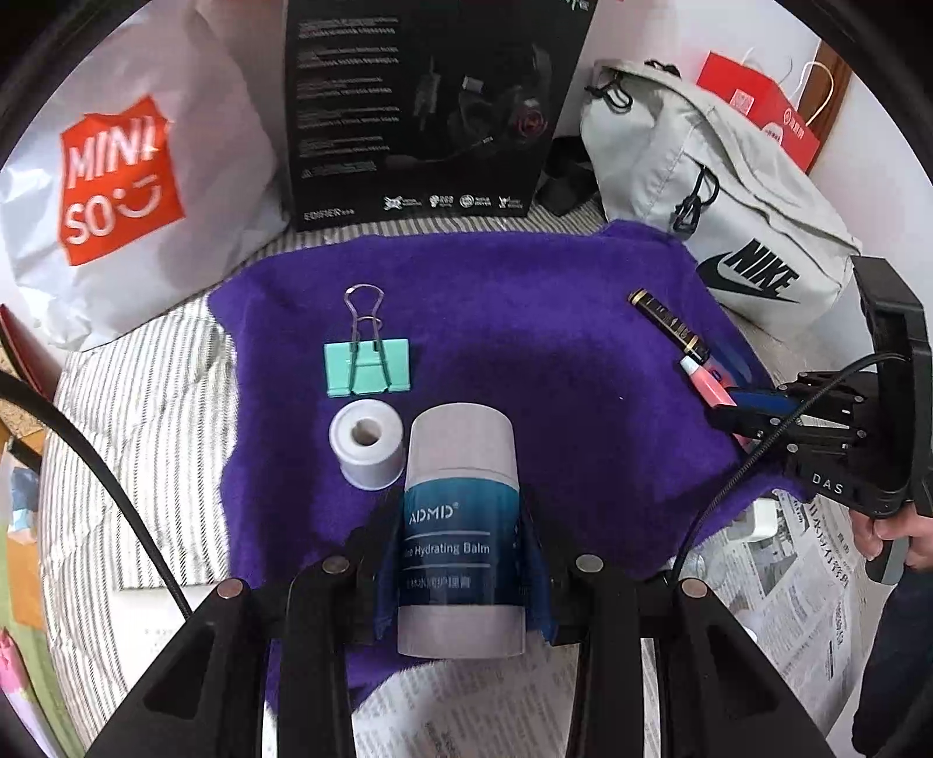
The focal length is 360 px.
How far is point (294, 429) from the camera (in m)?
0.150
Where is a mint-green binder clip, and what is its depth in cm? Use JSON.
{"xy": [357, 367], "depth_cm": 16.8}
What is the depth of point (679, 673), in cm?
4.5
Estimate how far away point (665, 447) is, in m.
0.188
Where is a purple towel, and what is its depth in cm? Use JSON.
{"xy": [523, 325], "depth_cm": 21.7}
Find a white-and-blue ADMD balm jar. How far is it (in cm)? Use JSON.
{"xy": [461, 606], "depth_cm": 8.0}
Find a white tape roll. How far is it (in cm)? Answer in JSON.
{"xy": [364, 435], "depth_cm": 14.0}
